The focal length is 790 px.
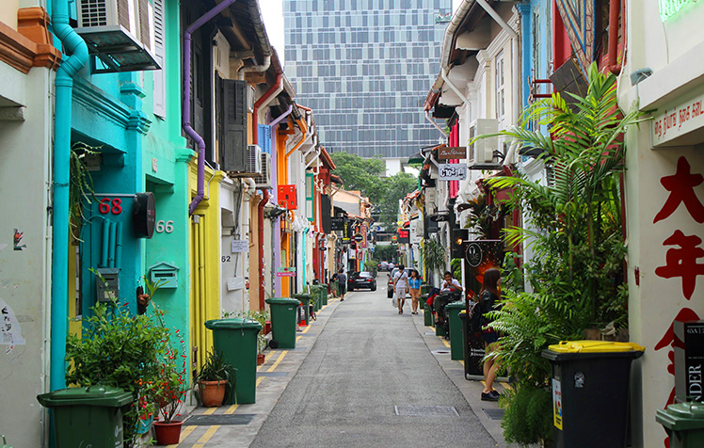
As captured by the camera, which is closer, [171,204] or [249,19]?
[171,204]

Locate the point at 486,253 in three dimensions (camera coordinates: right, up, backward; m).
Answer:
(2.24, -0.49, -13.16)

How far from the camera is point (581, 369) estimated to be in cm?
645

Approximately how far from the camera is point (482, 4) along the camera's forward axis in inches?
543

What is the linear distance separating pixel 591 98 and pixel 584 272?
5.18ft

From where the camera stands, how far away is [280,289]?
24.1 meters

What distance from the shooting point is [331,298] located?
137 feet

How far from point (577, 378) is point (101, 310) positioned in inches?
166

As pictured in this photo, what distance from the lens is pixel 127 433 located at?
6.95 metres

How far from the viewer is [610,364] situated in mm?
6484

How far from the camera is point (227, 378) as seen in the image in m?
11.0

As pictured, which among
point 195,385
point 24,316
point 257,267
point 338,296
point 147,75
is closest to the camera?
point 24,316

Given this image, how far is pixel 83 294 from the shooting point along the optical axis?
8.26m

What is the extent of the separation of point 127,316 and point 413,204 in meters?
44.1

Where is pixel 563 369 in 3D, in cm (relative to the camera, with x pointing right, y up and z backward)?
(173, -119, -647)

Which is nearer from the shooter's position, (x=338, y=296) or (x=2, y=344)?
(x=2, y=344)

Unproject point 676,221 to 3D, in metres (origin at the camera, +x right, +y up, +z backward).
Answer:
(2.69, 0.02, -6.54)

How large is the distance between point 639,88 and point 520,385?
297 centimetres

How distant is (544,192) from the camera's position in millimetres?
7480

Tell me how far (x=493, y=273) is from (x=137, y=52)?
631 cm

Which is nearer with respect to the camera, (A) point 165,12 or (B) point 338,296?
(A) point 165,12

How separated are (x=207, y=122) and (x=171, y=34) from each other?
2.72 metres

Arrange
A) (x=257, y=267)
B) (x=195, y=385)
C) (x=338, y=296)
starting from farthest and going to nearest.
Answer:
(x=338, y=296) → (x=257, y=267) → (x=195, y=385)
